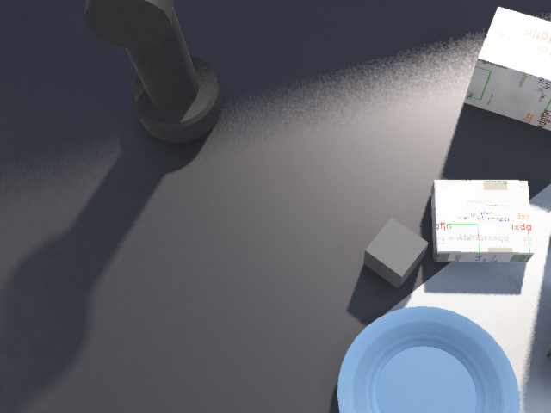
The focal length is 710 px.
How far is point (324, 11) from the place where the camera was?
748 mm

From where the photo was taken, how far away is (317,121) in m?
0.700

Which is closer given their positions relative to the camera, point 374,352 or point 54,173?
point 374,352

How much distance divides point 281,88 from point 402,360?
294 millimetres

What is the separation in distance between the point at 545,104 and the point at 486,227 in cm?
12.9

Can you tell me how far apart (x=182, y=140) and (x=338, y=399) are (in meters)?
0.288

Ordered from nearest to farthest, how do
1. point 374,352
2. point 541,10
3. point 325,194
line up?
point 374,352, point 325,194, point 541,10

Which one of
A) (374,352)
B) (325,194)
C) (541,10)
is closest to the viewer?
(374,352)

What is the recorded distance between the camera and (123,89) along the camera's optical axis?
0.733 meters

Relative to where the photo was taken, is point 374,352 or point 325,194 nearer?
point 374,352

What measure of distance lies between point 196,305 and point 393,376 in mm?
184

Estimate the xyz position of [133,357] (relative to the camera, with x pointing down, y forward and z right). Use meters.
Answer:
(0.133, 0.628, -0.125)

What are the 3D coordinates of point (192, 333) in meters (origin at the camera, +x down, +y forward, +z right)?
(0.113, 0.631, -0.074)

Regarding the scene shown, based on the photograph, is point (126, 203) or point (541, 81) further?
point (126, 203)

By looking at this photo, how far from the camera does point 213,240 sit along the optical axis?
2.174 feet

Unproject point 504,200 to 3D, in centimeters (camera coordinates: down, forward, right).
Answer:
(-0.5, 62.3, 20.1)

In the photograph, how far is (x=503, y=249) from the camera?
607 millimetres

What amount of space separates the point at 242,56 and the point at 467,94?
0.230 m

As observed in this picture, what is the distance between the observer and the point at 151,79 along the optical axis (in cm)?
62.9

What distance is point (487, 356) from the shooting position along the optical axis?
0.589 meters

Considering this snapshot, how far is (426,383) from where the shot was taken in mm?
593

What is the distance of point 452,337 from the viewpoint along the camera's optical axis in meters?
0.599

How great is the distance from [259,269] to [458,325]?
18.0 centimetres
